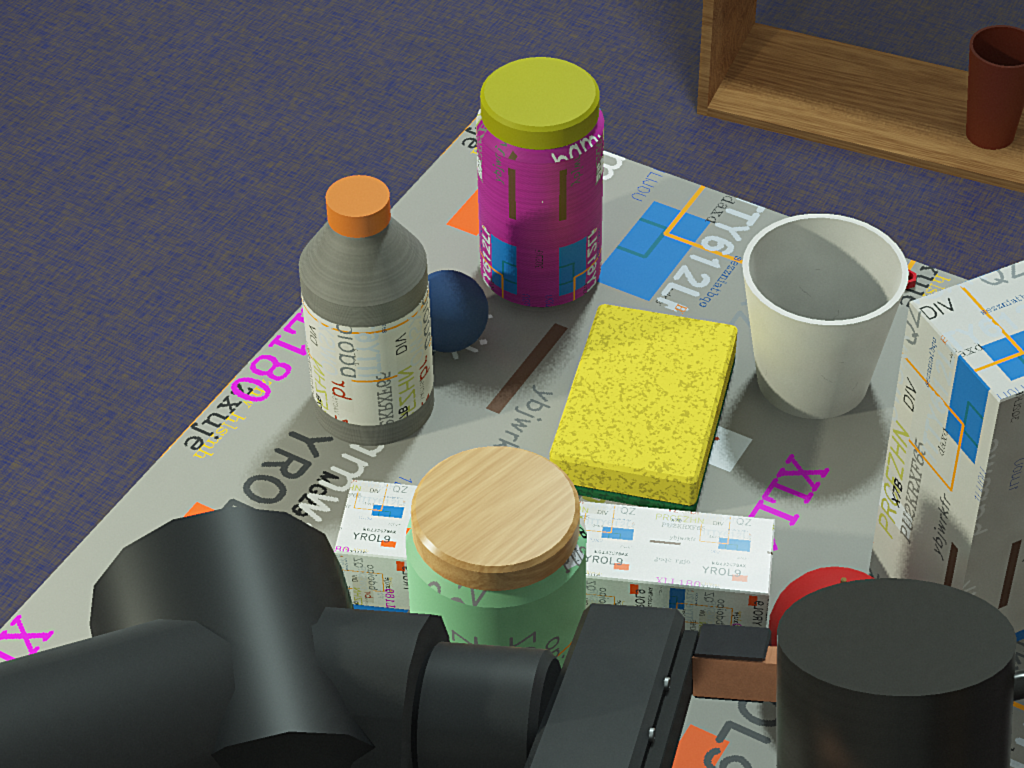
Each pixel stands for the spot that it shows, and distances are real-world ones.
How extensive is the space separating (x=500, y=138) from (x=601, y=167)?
61mm

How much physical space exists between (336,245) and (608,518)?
0.595ft

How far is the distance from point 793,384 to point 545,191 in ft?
0.518

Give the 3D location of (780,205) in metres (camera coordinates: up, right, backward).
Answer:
(0.180, 0.271, -2.321)

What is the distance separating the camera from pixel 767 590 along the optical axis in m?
1.037

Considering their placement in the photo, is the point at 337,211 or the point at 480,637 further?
the point at 337,211

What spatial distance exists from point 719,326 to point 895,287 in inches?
3.71

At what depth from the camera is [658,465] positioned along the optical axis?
110.8 centimetres

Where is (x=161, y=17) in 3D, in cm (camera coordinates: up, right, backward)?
(40.8, -39.0, -255.8)

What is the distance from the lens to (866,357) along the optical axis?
113.2cm

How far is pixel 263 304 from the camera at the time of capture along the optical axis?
2227 millimetres

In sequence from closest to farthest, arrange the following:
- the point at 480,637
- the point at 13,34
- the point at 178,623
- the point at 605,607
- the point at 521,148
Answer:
1. the point at 178,623
2. the point at 605,607
3. the point at 480,637
4. the point at 521,148
5. the point at 13,34

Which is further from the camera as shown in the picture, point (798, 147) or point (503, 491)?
point (798, 147)

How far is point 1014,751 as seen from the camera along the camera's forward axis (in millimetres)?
1019

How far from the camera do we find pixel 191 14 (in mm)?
2561

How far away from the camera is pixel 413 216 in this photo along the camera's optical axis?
50.28 inches

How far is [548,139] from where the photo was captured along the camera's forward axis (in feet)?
3.735
